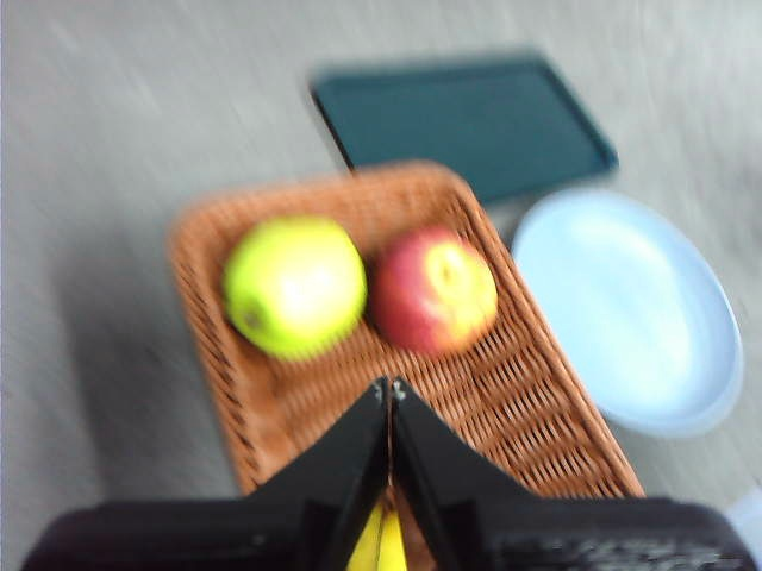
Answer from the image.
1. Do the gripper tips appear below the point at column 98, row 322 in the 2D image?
yes
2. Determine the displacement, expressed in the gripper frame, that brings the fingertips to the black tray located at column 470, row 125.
right by 7.1 cm, then up by 3.7 cm, then forward by 39.8 cm
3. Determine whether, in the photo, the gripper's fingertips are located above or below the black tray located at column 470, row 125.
below
